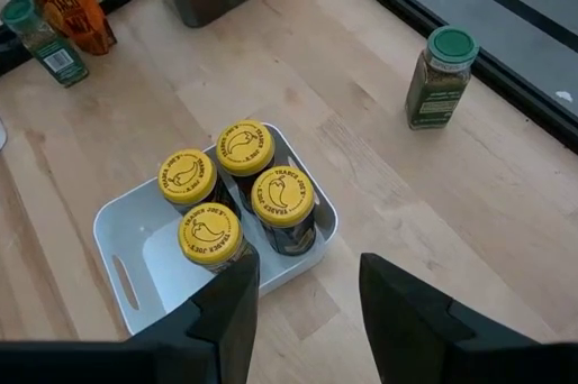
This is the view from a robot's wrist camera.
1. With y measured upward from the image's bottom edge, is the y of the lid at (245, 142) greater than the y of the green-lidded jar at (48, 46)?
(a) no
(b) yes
(a) no
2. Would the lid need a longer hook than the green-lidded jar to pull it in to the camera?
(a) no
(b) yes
(a) no
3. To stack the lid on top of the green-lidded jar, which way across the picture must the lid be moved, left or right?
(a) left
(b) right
(a) left
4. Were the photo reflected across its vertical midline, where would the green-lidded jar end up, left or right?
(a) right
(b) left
(a) right
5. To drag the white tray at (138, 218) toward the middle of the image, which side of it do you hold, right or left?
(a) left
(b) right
(b) right
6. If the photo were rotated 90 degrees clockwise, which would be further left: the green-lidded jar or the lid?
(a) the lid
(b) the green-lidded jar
(a) the lid
